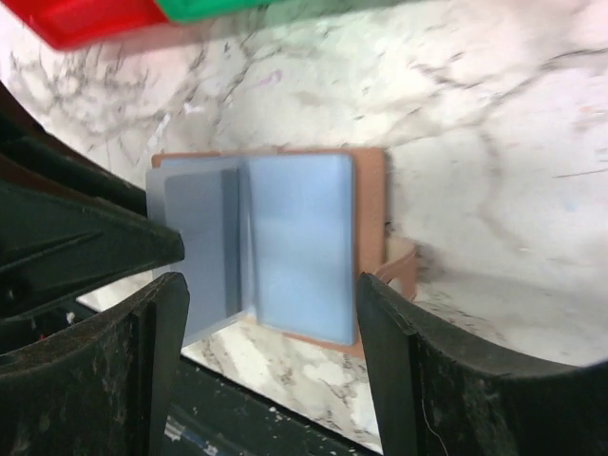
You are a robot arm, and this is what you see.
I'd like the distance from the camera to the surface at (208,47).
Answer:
Roughly 9 in from the viewpoint.
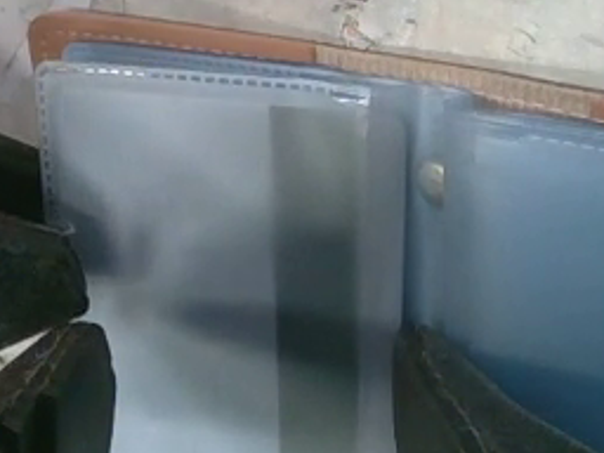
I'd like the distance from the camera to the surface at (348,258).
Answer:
Roughly 6 in from the viewpoint.
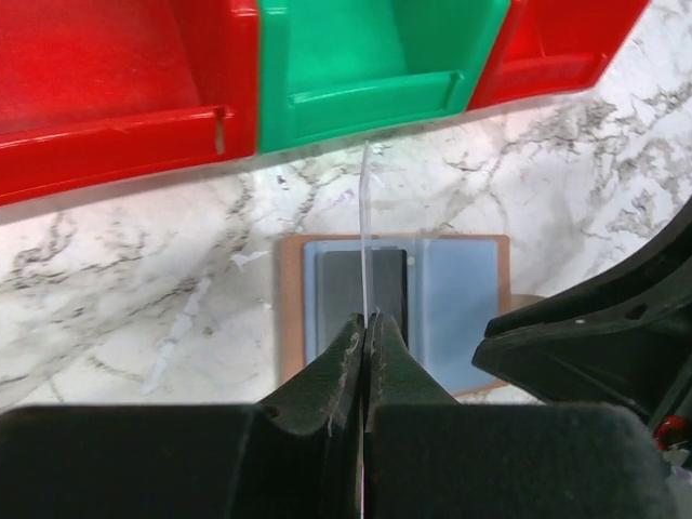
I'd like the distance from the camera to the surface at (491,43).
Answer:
Roughly 9 in from the viewpoint.
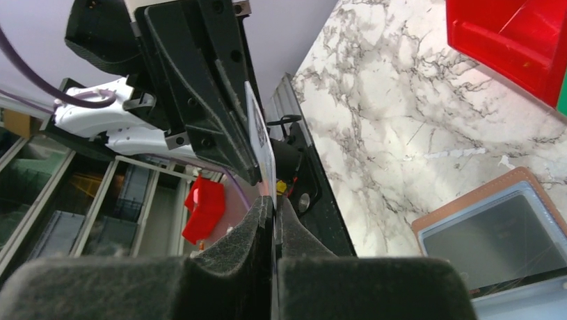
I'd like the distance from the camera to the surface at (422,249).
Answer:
Roughly 10 in from the viewpoint.
